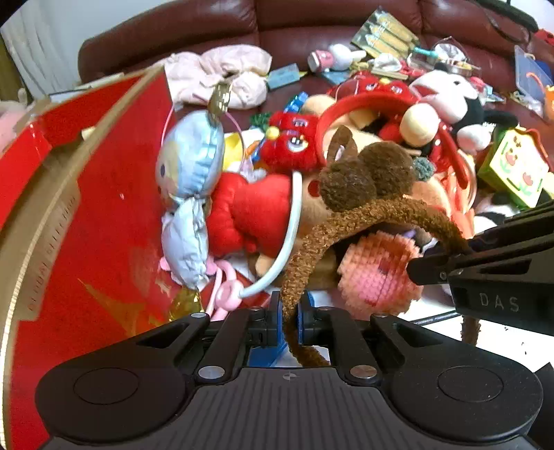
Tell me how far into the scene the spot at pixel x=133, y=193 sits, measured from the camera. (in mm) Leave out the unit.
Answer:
199
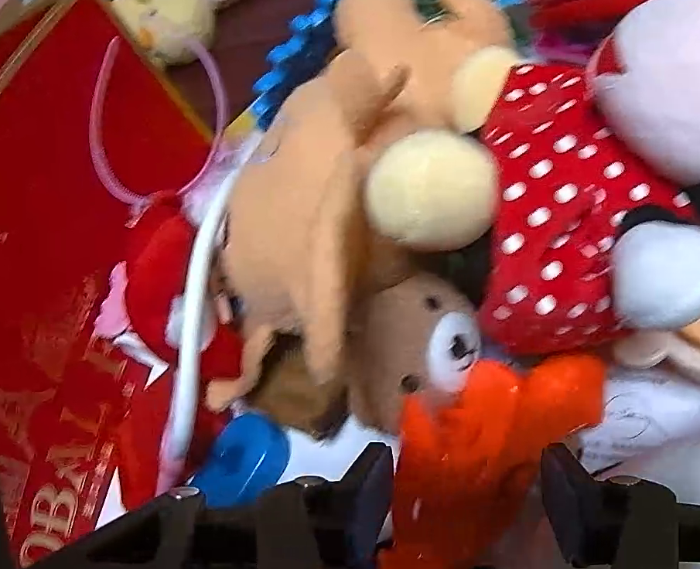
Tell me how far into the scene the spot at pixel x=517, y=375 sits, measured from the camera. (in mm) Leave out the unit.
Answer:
194
